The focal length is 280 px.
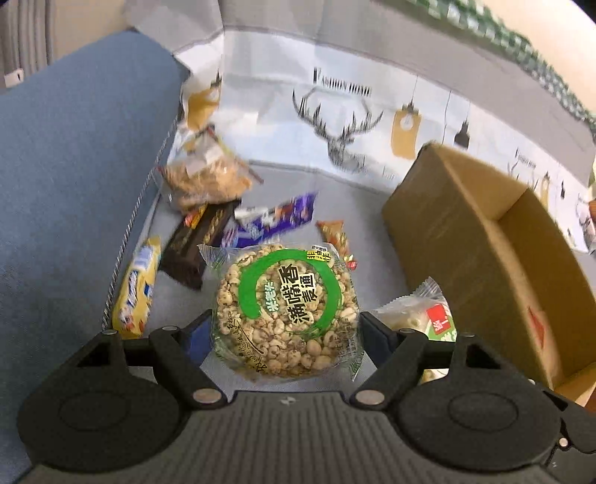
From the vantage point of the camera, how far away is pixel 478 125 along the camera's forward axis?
518 millimetres

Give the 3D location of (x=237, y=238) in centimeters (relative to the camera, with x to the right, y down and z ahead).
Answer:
(-5.0, -1.0, 26.3)

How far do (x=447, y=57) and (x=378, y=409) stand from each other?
664mm

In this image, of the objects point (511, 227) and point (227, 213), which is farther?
point (511, 227)

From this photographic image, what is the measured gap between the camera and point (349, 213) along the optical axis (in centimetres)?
36.5

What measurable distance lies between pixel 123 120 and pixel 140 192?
0.09 metres

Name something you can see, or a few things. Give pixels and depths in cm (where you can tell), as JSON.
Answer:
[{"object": "clear cracker bag", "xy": [209, 179]}, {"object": "yellow pack", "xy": [136, 287], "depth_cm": 20.6}, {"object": "small orange-red pack", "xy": [333, 238]}, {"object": "grey sofa seat", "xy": [287, 179], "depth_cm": 36.6}, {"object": "round puffed-grain cake pack", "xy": [285, 309], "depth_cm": 12.9}, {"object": "dark brown bar", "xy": [197, 242]}]

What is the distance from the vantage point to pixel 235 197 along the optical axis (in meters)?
0.31

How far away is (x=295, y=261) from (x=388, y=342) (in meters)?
0.06

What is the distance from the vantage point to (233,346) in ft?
0.41

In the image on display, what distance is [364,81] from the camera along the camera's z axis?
0.45m

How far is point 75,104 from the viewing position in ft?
0.46

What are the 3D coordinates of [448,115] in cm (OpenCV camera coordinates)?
(35.9, -30.2, 49.9)

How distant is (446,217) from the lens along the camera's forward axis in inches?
10.23

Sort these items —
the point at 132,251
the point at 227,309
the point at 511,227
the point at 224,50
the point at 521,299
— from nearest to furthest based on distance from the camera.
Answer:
the point at 227,309, the point at 521,299, the point at 132,251, the point at 224,50, the point at 511,227

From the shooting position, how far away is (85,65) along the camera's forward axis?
170 millimetres

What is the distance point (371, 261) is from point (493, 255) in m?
0.15

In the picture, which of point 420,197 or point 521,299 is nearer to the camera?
point 521,299
